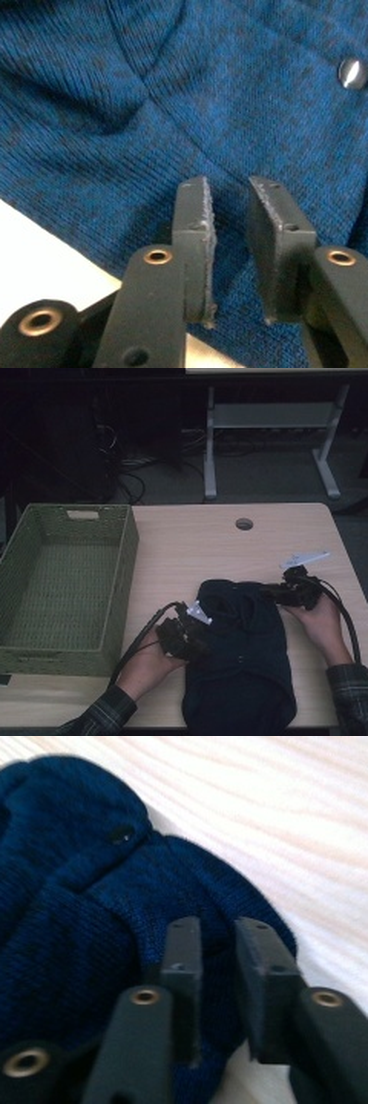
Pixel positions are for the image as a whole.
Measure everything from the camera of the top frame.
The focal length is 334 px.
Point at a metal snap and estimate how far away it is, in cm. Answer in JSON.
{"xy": [353, 74], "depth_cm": 15.7}
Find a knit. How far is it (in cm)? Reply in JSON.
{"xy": [258, 100], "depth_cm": 14.2}
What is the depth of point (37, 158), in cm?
10.3
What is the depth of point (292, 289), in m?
0.079
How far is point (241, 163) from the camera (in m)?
0.127
